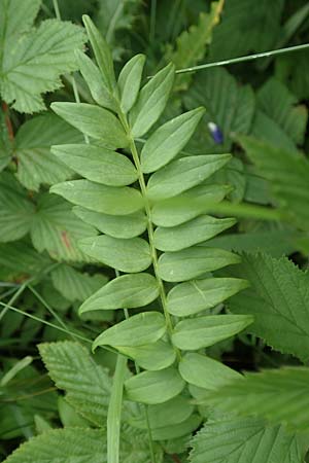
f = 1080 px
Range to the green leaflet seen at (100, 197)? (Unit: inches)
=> I'd say 14.2 in.
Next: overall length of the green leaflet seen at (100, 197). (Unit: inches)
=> About 1.2 in, I think.
